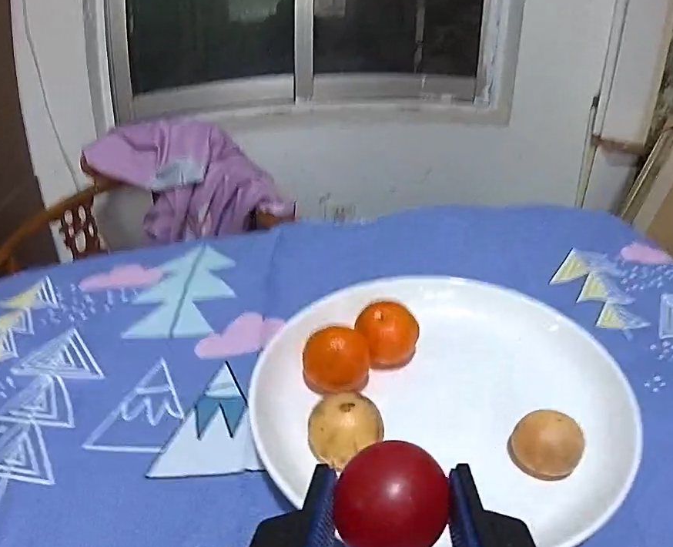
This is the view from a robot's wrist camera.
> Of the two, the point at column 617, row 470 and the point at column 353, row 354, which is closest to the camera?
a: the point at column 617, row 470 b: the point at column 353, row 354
a
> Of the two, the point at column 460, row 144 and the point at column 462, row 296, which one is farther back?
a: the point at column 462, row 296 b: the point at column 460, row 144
b
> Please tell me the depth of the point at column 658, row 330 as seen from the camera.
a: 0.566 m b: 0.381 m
b
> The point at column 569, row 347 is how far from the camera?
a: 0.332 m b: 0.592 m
a
